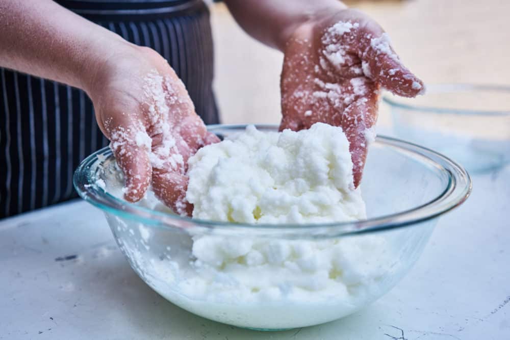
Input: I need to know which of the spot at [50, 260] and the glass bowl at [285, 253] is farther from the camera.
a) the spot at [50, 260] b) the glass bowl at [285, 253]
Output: a
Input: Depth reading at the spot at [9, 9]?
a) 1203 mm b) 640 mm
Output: b
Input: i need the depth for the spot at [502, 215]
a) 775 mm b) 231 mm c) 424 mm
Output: a
